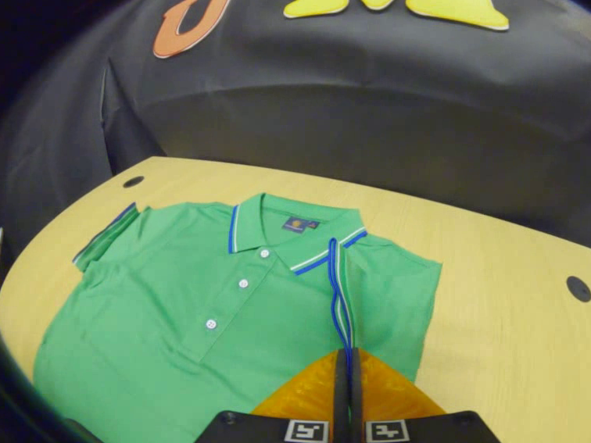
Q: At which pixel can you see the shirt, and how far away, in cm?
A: x=170, y=323, 18.4 cm
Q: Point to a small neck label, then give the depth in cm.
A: x=300, y=224, 31.3 cm
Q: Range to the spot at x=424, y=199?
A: That's 36.9 cm.
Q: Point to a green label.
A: I can't answer that: there isn't a green label in the photo.
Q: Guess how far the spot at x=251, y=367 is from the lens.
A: 15.3 cm.
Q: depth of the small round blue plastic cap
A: I don't see any small round blue plastic cap in this image.
